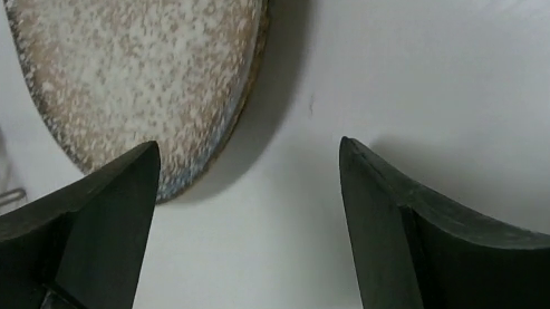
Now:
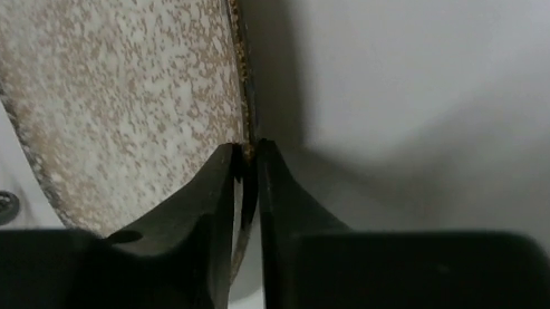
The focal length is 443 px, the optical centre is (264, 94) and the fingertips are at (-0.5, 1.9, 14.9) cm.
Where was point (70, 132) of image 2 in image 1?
[74, 40]
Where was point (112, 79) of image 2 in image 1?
out of view
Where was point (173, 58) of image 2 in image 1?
out of view
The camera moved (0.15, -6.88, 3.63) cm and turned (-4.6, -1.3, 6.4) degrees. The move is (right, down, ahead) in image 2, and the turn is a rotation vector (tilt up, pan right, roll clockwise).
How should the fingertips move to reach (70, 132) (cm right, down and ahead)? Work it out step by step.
Match in image 1: (74, 40)
Lens distortion: small
Corrected for the turn = (74, 40) rotated by (4.6, 1.3, -6.4) degrees = (77, 25)
Shift in y = 25 - 132 = -107 px
Pixels from centre = 25 - 94 = -69 px
Depth = (focal length * move down - pixels from centre * move ahead) / shift = (443 * (-6.88) - (-69) * 3.63) / (-107) = (-3047.84 - (-250.47)) / (-107) = -2797.37 / (-107) = 26.1 cm
Right of the camera = (x - centre x) * depth / focal length = (70 - 264) * 26.1 / 443 = -11.4 cm
Down from the camera = (y - centre y) * depth / focal length = (132 - 94) * 26.1 / 443 = 2.2 cm
Offset = (right, down, depth) - fingertips = (-11.4, 2.2, 26.1) - (-0.5, 1.9, 14.9) = (-10.9, 0.3, 11.2) cm
Is that point where the fingertips would close? no
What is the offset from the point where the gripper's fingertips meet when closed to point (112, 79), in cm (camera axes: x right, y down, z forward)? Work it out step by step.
Match in image 1: out of view, so can't triangulate
Depth by eye: about 20.4 cm
Right of the camera = (x - centre x) * depth / focal length = (112 - 264) * 20.4 / 443 = -7.0 cm
Down from the camera = (y - centre y) * depth / focal length = (79 - 94) * 20.4 / 443 = -0.7 cm
Offset = (right, down, depth) - fingertips = (-7.0, -0.7, 20.4) - (-0.5, 1.9, 14.9) = (-6.5, -2.6, 5.5) cm
Is that point where the fingertips would close? no
